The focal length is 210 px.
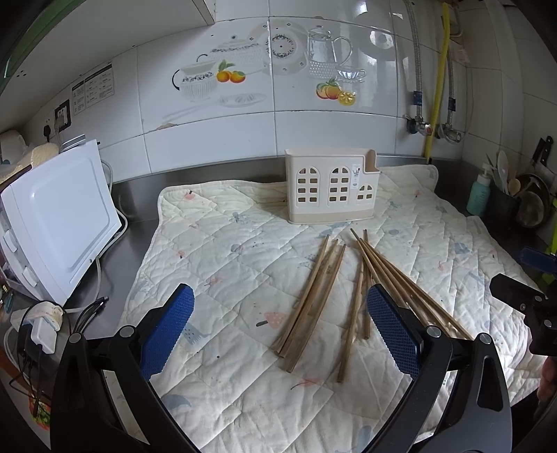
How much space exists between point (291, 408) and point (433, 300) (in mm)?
232

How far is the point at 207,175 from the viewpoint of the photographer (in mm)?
478

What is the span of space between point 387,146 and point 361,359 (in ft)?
1.719

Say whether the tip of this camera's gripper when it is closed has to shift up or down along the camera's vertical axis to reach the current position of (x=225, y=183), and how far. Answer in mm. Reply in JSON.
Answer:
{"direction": "up", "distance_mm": 133}

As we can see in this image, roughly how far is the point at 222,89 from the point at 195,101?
0.067 m

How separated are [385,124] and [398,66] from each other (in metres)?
0.181

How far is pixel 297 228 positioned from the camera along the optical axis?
421 millimetres

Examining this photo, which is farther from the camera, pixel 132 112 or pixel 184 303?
pixel 132 112

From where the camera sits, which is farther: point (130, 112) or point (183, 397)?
point (130, 112)

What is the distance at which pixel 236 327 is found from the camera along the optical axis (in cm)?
23.6

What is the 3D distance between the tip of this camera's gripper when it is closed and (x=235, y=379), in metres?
0.141

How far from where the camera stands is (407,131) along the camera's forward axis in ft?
1.595

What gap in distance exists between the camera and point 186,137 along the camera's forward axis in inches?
17.51

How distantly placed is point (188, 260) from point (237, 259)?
0.091 meters

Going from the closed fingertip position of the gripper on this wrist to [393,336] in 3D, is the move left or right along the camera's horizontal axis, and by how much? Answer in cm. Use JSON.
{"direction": "right", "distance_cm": 5.0}

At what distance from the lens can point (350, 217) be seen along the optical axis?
1.430 ft

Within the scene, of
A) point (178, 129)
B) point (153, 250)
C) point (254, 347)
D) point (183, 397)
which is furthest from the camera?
point (178, 129)

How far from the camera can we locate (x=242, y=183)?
18.95 inches

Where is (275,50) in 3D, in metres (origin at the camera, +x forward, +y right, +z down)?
(0.362, -0.011, -0.390)

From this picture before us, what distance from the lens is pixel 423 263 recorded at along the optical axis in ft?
1.000

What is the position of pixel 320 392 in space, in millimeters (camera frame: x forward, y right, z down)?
(162, 40, 165)

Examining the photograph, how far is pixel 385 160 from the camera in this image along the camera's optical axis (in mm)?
502

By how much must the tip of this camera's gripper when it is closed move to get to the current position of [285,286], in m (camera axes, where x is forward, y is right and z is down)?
(0.163, 0.008, 0.050)

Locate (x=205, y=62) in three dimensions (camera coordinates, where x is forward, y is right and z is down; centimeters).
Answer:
(35.7, -16.7, -36.4)

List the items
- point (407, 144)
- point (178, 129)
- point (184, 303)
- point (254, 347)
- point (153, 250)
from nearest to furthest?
1. point (184, 303)
2. point (254, 347)
3. point (153, 250)
4. point (178, 129)
5. point (407, 144)

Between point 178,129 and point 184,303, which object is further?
point 178,129

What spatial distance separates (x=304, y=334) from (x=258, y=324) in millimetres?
57
